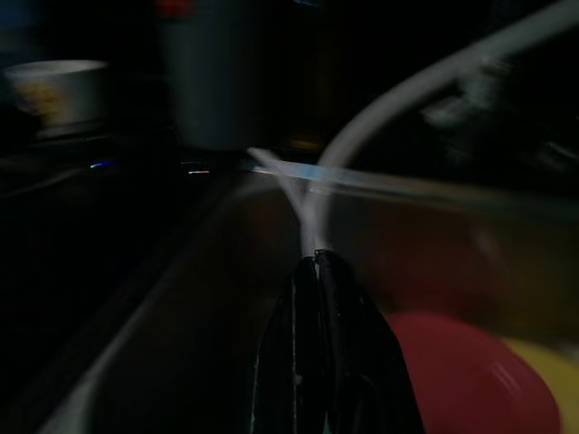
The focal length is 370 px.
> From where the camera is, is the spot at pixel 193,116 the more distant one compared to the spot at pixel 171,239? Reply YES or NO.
YES.
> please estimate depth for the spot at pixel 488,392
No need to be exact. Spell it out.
Thirty-seven centimetres.
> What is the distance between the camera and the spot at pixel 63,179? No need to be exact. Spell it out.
Thirty-six centimetres.
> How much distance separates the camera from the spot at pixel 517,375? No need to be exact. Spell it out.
Thirty-six centimetres.
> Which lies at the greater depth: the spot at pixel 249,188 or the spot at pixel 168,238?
The spot at pixel 249,188.
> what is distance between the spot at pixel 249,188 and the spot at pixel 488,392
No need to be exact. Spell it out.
Thirty-three centimetres.
